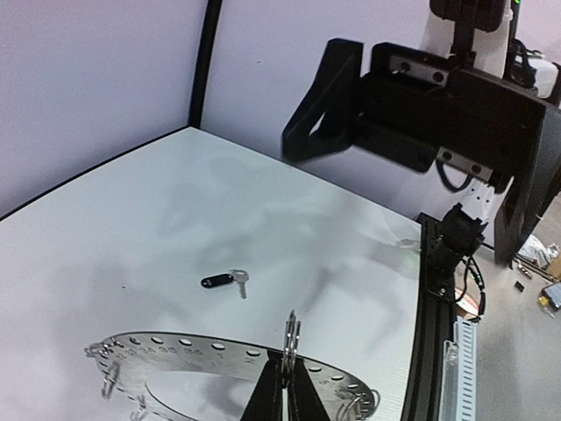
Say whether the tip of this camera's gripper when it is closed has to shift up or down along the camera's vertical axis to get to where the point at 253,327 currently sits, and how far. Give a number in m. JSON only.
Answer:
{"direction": "down", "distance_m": 0.099}

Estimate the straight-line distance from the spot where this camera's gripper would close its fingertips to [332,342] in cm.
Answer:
32.6

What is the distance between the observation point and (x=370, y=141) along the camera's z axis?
168 millimetres

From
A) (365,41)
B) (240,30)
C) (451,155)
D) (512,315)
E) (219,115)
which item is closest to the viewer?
(451,155)

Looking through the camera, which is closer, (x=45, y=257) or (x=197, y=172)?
(x=45, y=257)

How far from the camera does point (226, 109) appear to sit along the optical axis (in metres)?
0.845

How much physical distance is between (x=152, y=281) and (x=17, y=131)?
0.384 metres

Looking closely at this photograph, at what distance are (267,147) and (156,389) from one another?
698 millimetres

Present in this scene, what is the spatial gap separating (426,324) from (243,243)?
34.2 cm

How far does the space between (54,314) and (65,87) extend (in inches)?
16.61

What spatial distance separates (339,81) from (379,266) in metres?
0.463

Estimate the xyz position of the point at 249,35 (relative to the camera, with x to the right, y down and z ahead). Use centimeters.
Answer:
(-6.8, -47.3, 71.2)

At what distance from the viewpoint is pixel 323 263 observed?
509 mm

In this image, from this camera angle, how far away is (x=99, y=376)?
266 millimetres

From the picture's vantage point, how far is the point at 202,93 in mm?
839

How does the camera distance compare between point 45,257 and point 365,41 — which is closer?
point 45,257

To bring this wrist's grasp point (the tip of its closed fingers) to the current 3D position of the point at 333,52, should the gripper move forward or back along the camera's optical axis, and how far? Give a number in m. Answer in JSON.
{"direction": "forward", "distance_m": 0.040}

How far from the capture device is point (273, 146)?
0.841 m

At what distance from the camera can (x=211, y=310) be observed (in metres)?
0.383

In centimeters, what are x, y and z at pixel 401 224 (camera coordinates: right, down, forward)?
(29.9, 3.1, 67.0)

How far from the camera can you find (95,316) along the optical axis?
0.326 meters

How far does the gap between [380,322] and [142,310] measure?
347mm

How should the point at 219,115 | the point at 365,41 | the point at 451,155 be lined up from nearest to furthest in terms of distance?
the point at 451,155 → the point at 365,41 → the point at 219,115

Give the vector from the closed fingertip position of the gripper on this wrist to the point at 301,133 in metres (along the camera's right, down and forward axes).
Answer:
(0.009, -0.087, 0.033)

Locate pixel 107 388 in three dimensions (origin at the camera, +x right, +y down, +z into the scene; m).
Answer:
(-0.186, 0.195, 0.259)

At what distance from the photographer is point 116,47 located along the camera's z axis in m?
0.516
